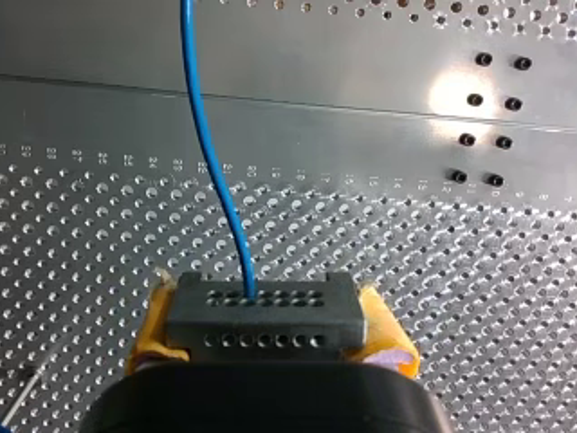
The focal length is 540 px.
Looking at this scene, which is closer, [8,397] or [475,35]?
[475,35]

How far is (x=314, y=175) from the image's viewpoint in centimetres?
44.3

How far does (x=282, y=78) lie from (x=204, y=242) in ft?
0.484

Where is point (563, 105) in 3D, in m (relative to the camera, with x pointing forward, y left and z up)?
(0.440, -0.213, 0.086)

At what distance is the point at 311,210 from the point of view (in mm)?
451

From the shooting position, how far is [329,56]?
417 millimetres

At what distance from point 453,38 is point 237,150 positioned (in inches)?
7.20

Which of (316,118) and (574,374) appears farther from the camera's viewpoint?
(574,374)

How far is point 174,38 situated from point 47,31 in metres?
0.093

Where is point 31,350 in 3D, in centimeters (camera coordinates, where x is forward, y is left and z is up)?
(47.1, 22.9, -12.0)

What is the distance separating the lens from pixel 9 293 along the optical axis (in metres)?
0.458

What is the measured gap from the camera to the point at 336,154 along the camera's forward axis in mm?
439

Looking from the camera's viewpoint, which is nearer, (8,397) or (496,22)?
(496,22)

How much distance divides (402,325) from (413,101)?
194 mm

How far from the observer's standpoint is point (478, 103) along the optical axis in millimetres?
430

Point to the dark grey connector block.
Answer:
[265, 323]

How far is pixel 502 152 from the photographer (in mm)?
447

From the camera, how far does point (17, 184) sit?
16.90 inches
